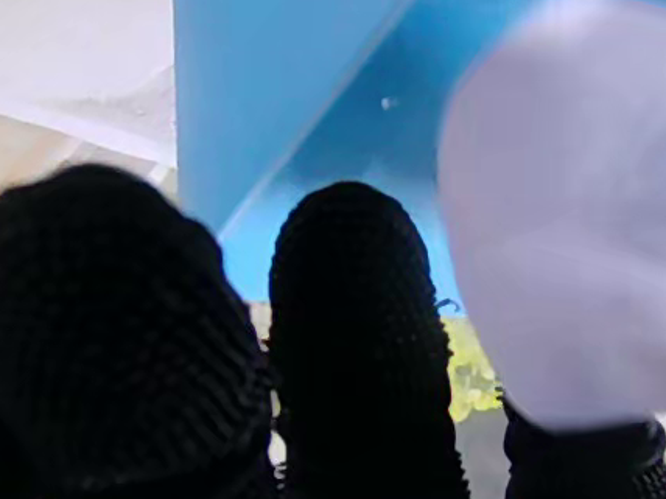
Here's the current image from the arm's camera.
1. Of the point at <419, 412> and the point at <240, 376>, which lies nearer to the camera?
the point at <240, 376>
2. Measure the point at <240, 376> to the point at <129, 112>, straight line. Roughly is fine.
roughly 0.37 m
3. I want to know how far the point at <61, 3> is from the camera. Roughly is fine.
roughly 0.43 m
